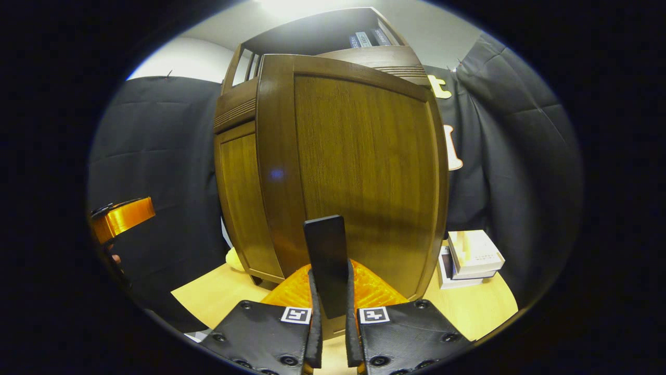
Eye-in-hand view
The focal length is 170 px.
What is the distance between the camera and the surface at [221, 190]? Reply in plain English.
The estimated depth of the surface at [221, 190] from the camera is 41.3 centimeters.
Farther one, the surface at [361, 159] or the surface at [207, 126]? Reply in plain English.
Seen from the camera, of the surface at [361, 159] and the surface at [207, 126] the further one is the surface at [207, 126].
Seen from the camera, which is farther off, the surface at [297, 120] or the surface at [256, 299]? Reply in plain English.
Of the surface at [297, 120] and the surface at [256, 299], the one with the larger depth is the surface at [256, 299].
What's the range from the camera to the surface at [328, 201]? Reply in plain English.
From where the picture was taken, the surface at [328, 201] is about 16.2 centimeters away.
